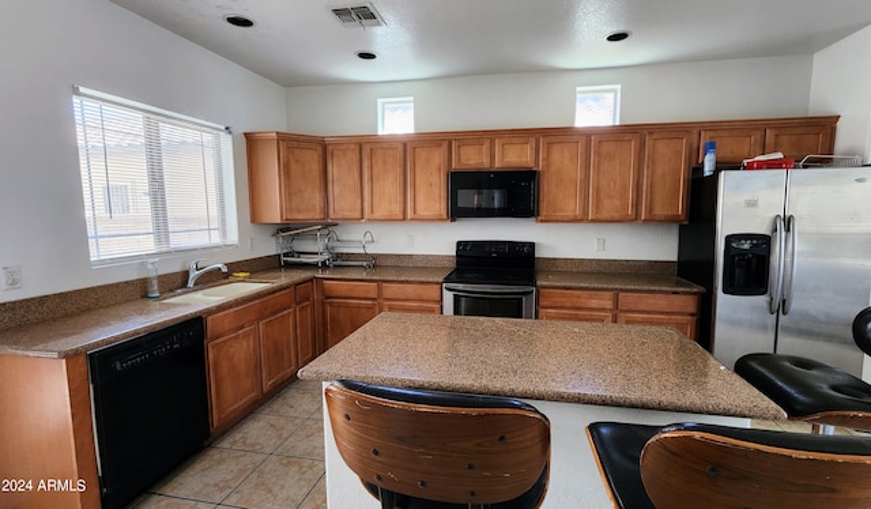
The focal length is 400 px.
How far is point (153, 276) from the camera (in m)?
2.598
